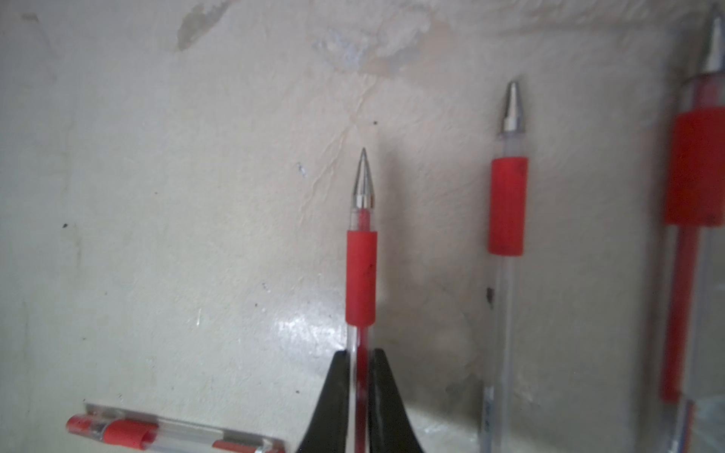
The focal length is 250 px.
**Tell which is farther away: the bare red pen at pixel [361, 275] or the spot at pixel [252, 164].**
The spot at pixel [252, 164]

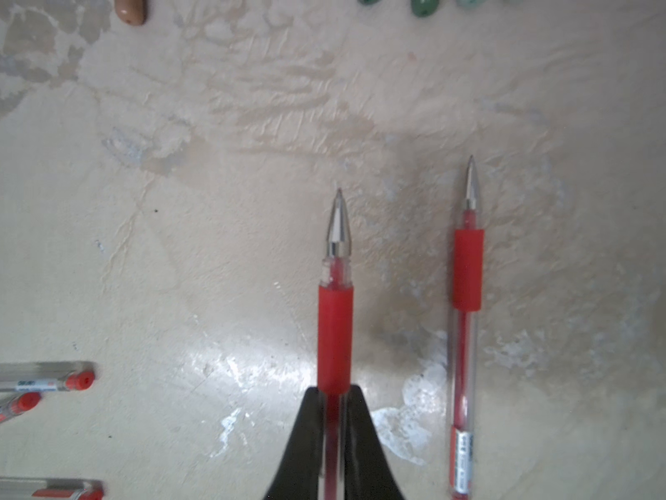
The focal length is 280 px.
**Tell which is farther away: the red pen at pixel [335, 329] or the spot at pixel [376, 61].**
The spot at pixel [376, 61]

